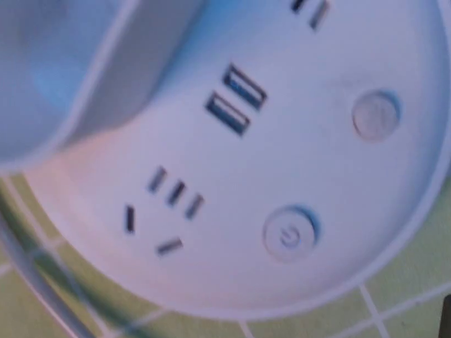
Width of the power button please. In centimeters, please. Leave out the unit.
1.6
How far into the scene is the power button, counting from the camera? In centimeters, please. Leave out the unit.
15.2
